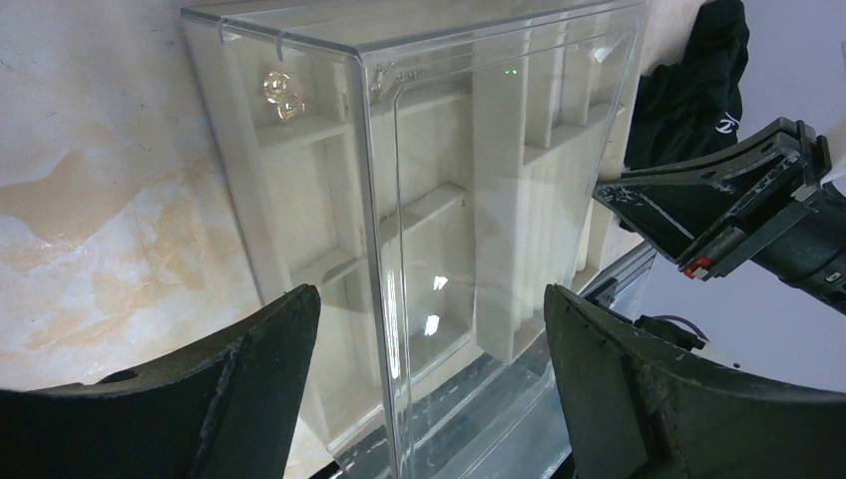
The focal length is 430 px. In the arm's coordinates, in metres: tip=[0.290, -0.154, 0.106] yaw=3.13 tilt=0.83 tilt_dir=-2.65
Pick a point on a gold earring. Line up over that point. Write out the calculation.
Gold earring: pixel (289, 104)
Going straight down, the gripper lands at: (304, 216)
Gap right in the picture ≈ -0.002 m
Gap up in the picture ≈ 0.053 m
Picture right, in the arm's axes = (cos(yaw), sin(yaw)) = (cos(3.13), sin(3.13)) = (-1.000, 0.012)
Picture up, in the arm's axes = (-sin(yaw), cos(yaw)) = (-0.012, -1.000)
Move = gap right × picture right + gap up × picture up = -0.002 × (-1.000, 0.012) + 0.053 × (-0.012, -1.000) = (0.001, -0.053) m
Goal = tip + move = (0.290, -0.154) + (0.001, -0.053) = (0.291, -0.207) m
Distance to move = √(0.001² + (-0.053)²) = 0.053 m
Lined up already (within 0.02 m)? 0.053 ≥ 0.02, so no
